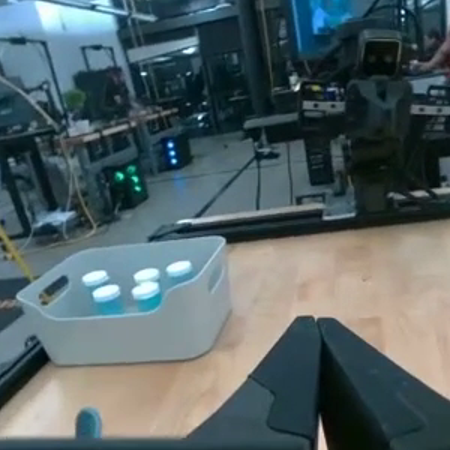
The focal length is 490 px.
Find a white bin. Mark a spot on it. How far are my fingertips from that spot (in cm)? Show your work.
Where the fingertips would meet: pixel (319, 342), depth ≈ 11.0 cm
White bin: pixel (171, 333), depth ≈ 45.1 cm
Forward = object depth − fingertip depth = 45.1 − 11.0 = 34.1 cm
Right of the fingertips ≈ -10.5 cm
Down from the fingertips ≈ 5.2 cm
Distance = √(forward² + right² + down²) = √(34.1² + (-10.5)² + 5.2²) = 36.1 cm
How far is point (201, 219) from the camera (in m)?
0.882
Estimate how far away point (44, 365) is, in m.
0.503
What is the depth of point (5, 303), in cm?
304.0
